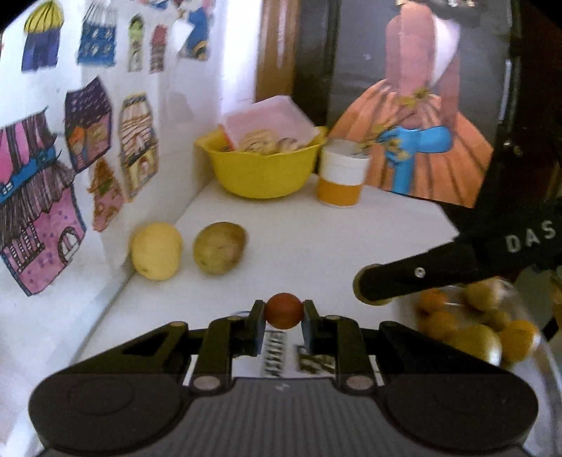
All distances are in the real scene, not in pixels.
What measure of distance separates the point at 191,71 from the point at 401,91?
58.1 centimetres

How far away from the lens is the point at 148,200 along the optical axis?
0.264 metres

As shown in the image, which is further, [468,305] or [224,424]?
[468,305]

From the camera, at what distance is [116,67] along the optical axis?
0.487 feet

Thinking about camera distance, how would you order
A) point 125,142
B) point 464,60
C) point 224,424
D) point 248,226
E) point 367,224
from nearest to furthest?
point 224,424, point 125,142, point 248,226, point 367,224, point 464,60

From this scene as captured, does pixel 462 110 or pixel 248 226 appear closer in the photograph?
pixel 248 226

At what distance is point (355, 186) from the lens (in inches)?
16.13

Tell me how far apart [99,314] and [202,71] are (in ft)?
1.254

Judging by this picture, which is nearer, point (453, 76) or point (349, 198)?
point (349, 198)

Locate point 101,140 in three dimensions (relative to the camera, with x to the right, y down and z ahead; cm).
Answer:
(-14.4, -8.2, 15.9)

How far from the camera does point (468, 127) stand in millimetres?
612

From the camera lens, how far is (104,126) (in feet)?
0.518

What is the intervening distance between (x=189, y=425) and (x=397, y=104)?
0.803m

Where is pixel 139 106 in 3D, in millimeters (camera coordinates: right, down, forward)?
(-144, -138, 208)

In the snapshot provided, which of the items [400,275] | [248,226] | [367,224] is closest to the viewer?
[400,275]

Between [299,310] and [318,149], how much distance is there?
326 millimetres

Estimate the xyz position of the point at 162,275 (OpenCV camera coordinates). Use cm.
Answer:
(-11.9, 3.2, 23.9)

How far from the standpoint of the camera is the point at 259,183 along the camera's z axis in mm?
380

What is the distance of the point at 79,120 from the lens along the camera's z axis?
0.126m

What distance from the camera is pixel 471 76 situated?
518 mm

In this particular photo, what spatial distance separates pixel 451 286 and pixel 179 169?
1.319ft

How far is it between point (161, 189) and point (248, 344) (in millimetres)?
256

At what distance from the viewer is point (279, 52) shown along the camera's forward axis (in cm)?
40.6
